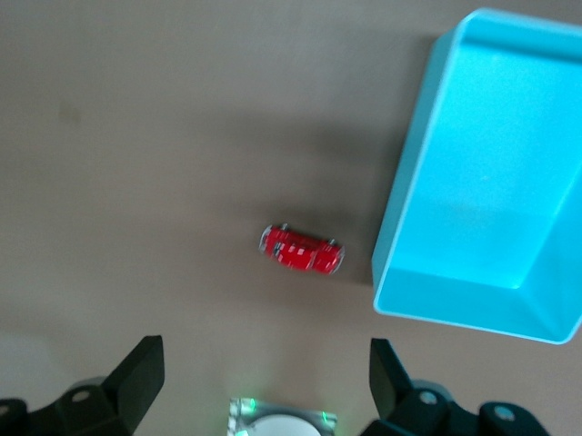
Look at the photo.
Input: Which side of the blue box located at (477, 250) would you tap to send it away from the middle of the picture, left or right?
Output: left
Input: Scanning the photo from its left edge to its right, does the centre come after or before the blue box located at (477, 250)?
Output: before
